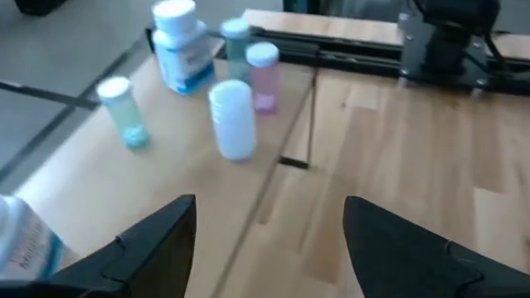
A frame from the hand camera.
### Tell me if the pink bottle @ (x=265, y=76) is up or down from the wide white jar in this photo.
down

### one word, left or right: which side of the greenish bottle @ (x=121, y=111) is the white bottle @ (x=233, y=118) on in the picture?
right

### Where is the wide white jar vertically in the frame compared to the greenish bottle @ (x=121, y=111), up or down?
up

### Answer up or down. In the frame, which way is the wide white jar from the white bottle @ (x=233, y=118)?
up

